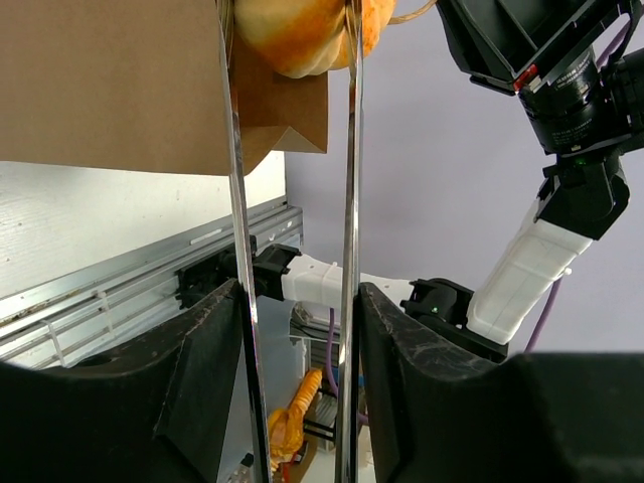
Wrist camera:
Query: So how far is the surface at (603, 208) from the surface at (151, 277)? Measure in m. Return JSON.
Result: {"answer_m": 0.546}
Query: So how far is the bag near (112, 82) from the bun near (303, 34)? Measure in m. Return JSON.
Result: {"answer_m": 0.109}
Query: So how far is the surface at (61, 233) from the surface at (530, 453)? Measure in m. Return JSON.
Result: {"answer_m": 0.511}
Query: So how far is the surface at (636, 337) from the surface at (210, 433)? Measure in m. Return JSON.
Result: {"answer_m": 0.873}
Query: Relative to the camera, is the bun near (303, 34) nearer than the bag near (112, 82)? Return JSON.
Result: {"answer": true}
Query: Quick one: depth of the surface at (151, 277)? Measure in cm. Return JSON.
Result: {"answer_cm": 57.1}
